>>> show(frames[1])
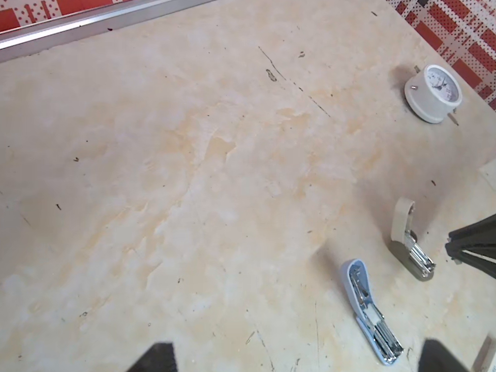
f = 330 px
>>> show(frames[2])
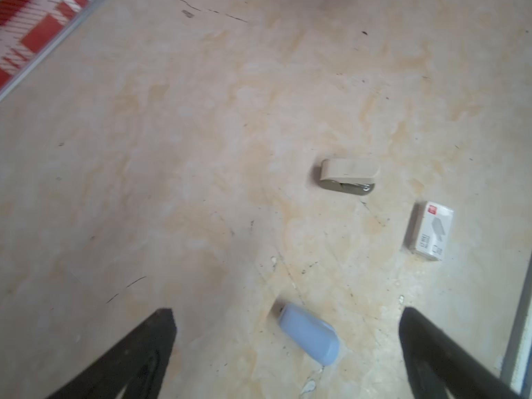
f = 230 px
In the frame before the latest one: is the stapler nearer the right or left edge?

Right

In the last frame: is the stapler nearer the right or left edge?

Right

